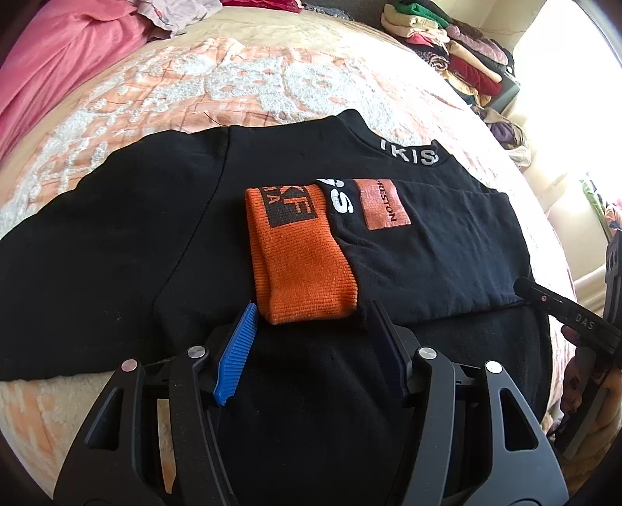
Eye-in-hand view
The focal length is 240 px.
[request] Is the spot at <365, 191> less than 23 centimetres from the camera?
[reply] yes
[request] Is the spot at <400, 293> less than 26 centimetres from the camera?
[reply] yes
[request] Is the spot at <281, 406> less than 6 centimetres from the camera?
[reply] no
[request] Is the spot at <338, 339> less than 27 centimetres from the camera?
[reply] yes
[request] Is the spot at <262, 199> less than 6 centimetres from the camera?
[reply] no
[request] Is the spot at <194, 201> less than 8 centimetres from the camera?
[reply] no
